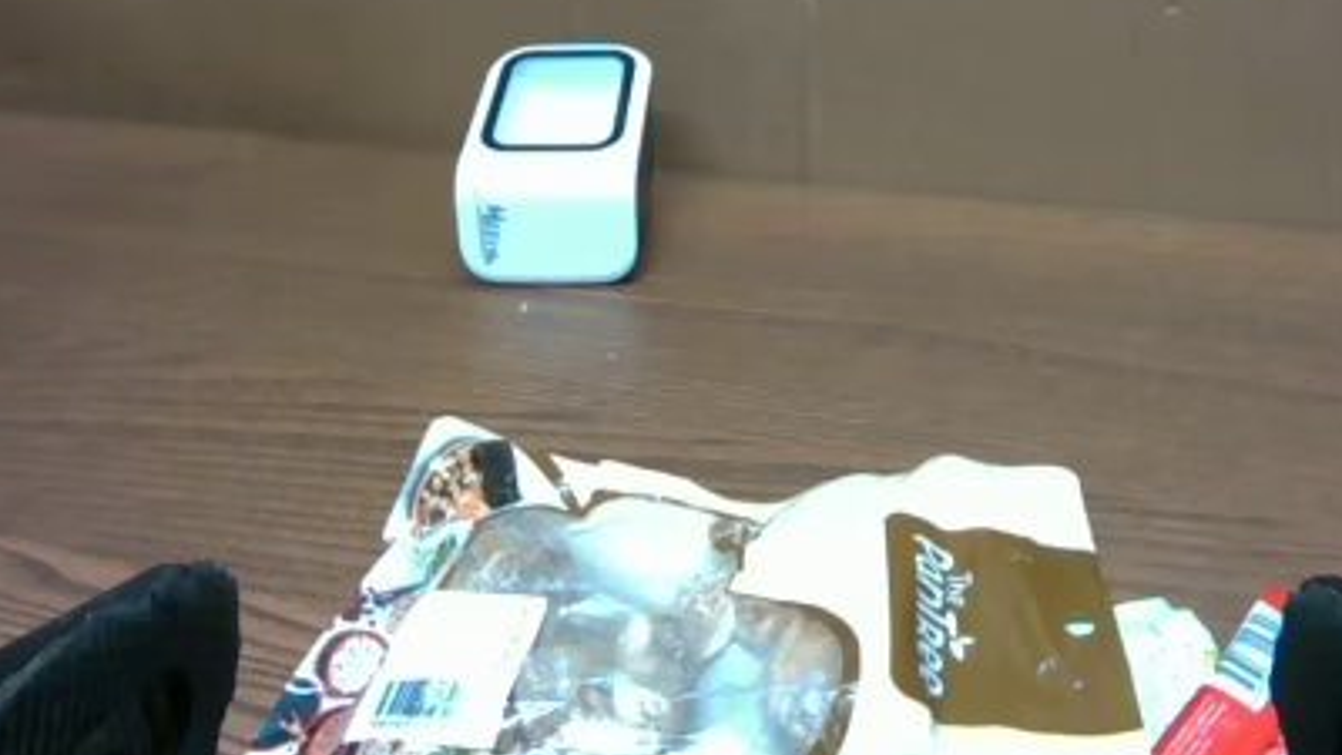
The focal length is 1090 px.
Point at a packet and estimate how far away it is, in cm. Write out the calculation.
Location: (629, 652)
Endpoints: (333, 627), (1115, 627)
Size in the image = 1115 − 333 = 782 px
True size ≈ 21.8 cm
Distance = focal length × true size ÷ size in the image = 1090 × 21.8 ÷ 782 = 30.4 cm
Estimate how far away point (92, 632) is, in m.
0.078
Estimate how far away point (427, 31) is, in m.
0.700
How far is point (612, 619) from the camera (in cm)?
30.3
